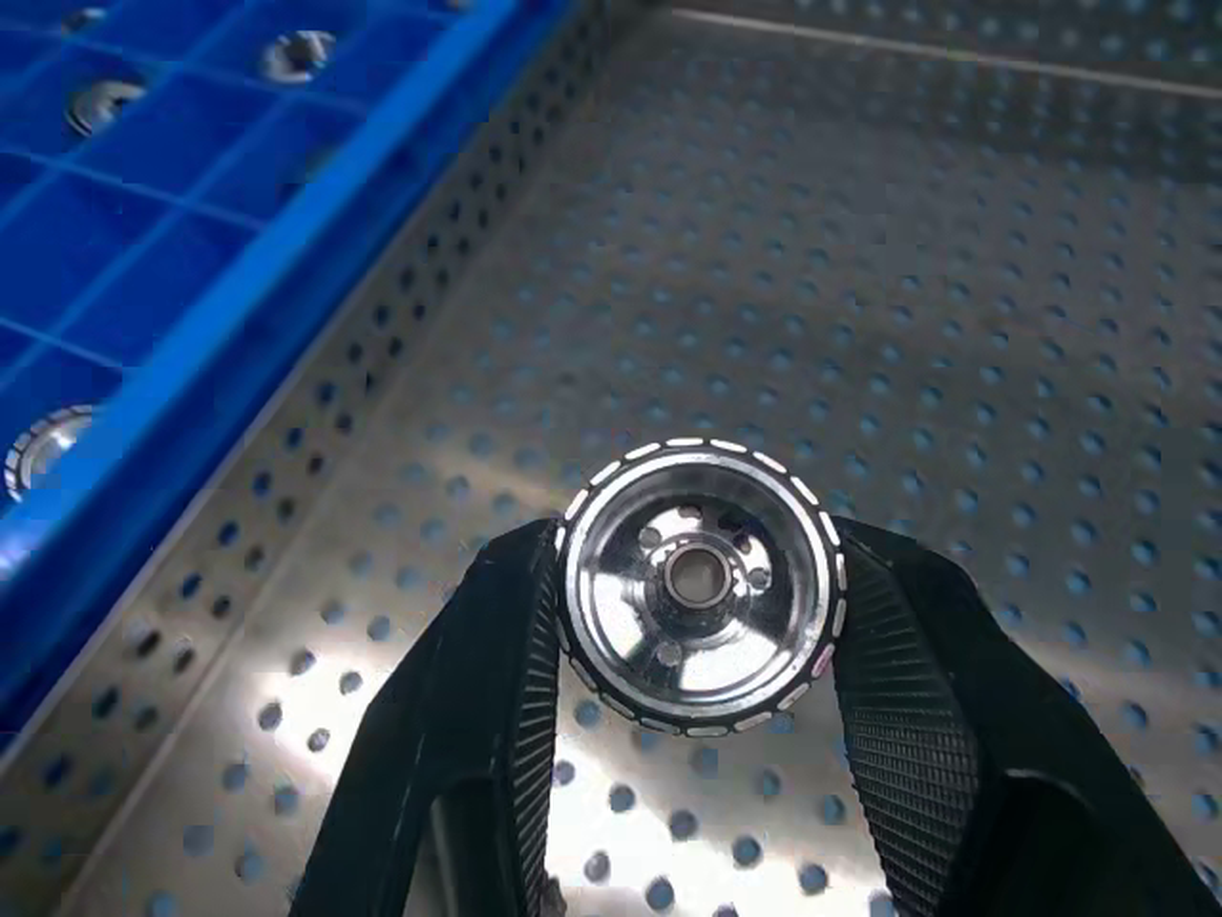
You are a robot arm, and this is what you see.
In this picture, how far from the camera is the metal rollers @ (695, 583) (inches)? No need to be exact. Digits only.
4
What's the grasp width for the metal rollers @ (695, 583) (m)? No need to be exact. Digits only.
0.03
